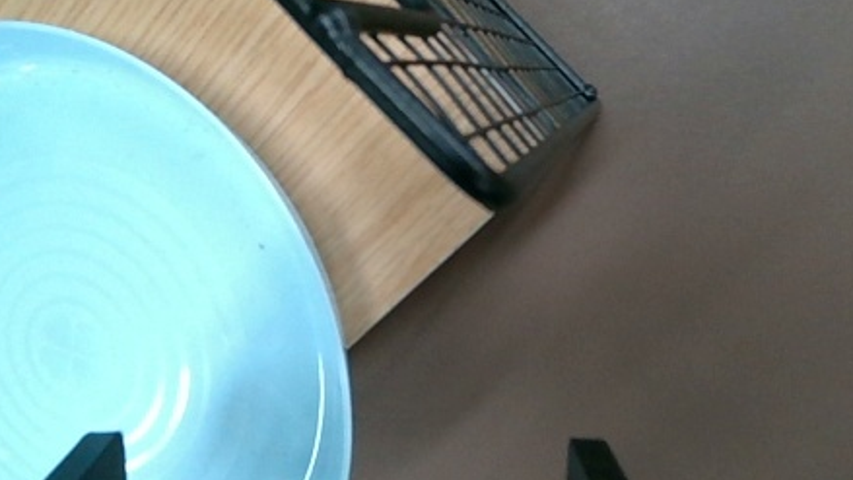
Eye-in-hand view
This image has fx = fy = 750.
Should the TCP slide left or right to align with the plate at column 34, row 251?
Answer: left
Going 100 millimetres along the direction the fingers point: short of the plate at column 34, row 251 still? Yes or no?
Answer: no
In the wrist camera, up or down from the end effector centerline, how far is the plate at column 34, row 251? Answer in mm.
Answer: 33 up
